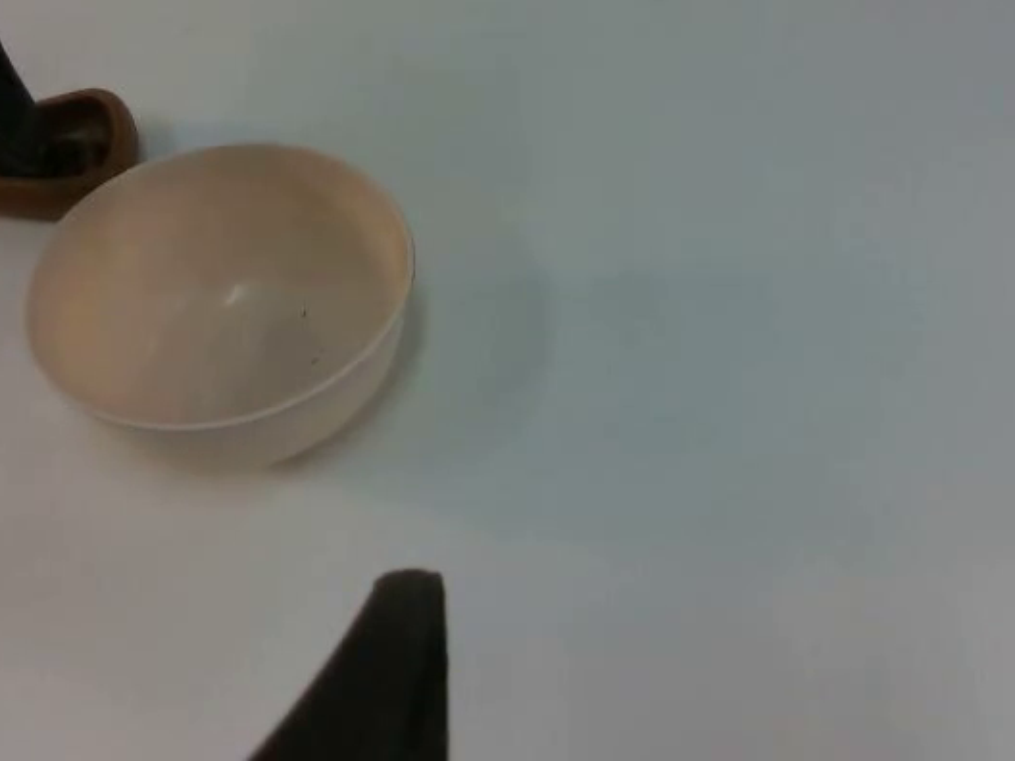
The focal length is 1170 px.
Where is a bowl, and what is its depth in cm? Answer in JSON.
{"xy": [268, 425], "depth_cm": 40.6}
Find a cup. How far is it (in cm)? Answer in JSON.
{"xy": [64, 148], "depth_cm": 57.0}
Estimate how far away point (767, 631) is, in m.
0.41
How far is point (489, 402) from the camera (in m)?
0.48
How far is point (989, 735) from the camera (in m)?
0.38
